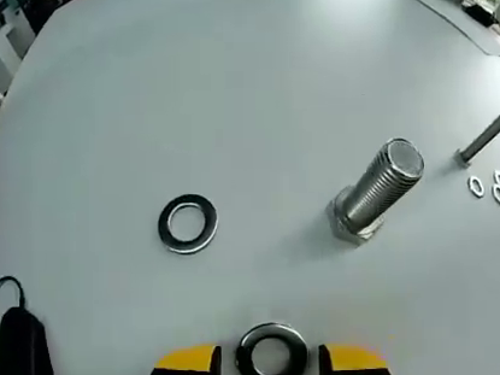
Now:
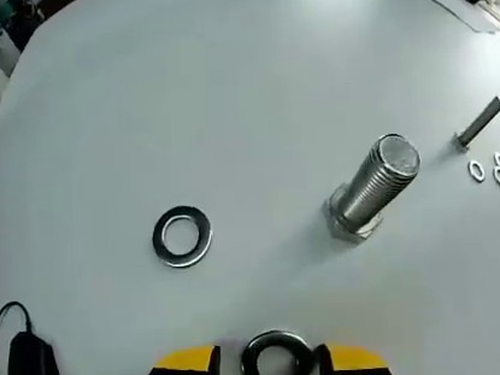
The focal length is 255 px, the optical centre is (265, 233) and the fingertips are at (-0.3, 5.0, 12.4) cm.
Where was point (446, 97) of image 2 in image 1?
[452, 113]
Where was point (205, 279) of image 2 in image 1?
[208, 267]
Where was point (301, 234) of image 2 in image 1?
[304, 232]
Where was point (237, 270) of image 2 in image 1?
[239, 261]
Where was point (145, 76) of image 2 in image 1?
[163, 70]
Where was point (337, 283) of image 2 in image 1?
[336, 282]
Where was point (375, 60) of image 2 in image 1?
[387, 74]
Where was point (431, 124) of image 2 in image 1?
[435, 138]
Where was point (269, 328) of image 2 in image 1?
[265, 321]
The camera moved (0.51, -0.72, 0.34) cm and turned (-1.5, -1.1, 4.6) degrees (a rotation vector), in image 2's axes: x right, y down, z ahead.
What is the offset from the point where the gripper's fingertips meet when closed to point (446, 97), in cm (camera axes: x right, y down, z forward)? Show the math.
Same point in image 1: (452, 113)
Lens distortion: too large to triangulate
Depth ≈ 17.1 cm
Right of the camera ≈ 17.2 cm
Down from the camera ≈ -12.9 cm
Offset = (right, down, depth) - fingertips = (17.2, -12.9, 17.1) - (-0.3, 5.0, 12.4) = (17.5, -17.9, 4.7) cm
Is that point where the fingertips would close? no
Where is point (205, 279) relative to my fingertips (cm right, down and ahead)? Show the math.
Same point in image 1: (208, 267)
Lens distortion: small
Without the rotation = (208, 267) rotated by (1.5, 1.1, -4.6) degrees = (216, 264)
Disparity in y = 264 - 279 = -15 px
Pixels from centre = 264 - 233 = 31 px
Depth = (focal length × move down - pixels from centre × move ahead) / disparity = (255 × (-0.72) - 31 × 0.34) / (-15) = (-183.6 - 10.54) / (-15) = -194.14 / (-15) = 12.9 cm
Right of the camera ≈ -3.2 cm
Down from the camera ≈ 2.4 cm
Offset = (right, down, depth) - fingertips = (-3.2, 2.4, 12.9) - (-0.3, 5.0, 12.4) = (-2.9, -2.6, 0.5) cm
Is that point where the fingertips would close? no
